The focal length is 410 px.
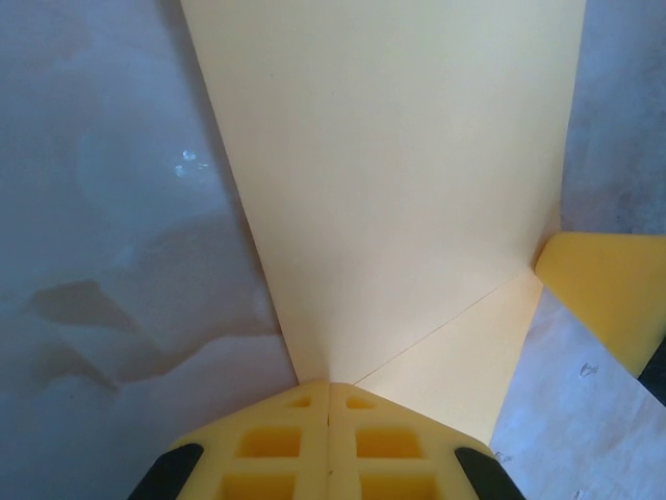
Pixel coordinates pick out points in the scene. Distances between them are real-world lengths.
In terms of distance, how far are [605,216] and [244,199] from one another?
13.1 centimetres

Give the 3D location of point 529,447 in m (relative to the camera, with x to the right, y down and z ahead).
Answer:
(0.076, 0.073, 0.153)

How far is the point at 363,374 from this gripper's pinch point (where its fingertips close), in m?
0.011

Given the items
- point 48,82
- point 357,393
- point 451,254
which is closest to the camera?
point 48,82

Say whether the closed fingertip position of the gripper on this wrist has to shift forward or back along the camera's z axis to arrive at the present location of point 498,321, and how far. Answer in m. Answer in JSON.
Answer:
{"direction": "forward", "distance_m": 0.029}

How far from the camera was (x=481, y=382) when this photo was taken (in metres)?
0.126

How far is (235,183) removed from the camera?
2.88 inches

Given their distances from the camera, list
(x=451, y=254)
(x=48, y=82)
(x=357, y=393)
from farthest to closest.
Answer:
(x=451, y=254), (x=357, y=393), (x=48, y=82)

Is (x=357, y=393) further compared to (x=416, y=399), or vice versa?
(x=416, y=399)

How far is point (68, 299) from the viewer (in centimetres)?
6.4

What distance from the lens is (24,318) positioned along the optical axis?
6.2 centimetres

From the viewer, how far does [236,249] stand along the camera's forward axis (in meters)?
0.076

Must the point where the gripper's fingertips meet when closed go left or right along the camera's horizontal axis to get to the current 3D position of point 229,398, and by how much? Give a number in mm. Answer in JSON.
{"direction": "left", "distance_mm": 20}

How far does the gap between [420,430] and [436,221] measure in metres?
0.050

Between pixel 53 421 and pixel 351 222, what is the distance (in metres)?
0.064

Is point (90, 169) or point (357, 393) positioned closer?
point (90, 169)

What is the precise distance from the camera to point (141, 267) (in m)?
0.069

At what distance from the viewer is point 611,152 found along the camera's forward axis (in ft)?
0.440

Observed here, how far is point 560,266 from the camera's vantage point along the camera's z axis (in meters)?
0.114

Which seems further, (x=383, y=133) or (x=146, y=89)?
(x=383, y=133)

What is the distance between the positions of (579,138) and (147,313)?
0.128 meters

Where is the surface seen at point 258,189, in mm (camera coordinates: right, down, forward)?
(-12, -12, 75)

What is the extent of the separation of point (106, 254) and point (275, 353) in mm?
38

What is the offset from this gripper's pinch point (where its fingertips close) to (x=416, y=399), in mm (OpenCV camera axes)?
(24, 6, 18)

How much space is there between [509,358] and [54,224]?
128 millimetres

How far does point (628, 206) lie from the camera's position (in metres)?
0.148

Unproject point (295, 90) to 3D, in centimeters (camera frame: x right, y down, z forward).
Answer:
(-0.6, -2.9, 7.4)
